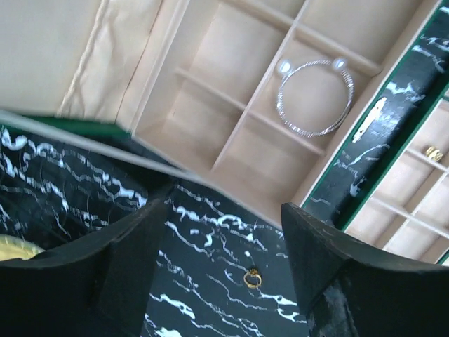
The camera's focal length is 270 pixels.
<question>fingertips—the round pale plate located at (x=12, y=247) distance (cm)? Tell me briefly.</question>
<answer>33.9 centimeters, roughly.</answer>
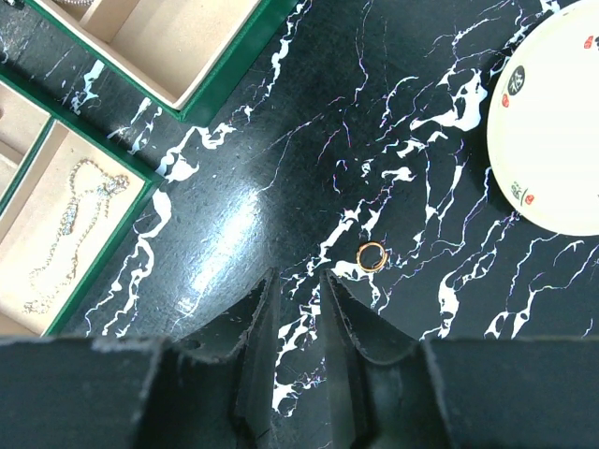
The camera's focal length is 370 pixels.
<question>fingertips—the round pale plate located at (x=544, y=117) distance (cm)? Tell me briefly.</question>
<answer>21.5 centimeters, roughly.</answer>
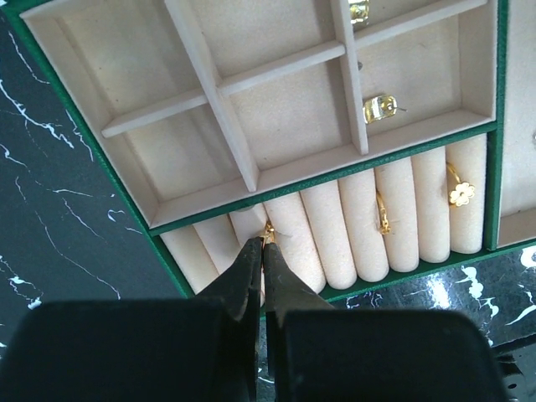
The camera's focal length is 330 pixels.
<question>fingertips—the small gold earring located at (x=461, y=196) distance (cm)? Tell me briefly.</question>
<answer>8.6 centimeters, roughly.</answer>
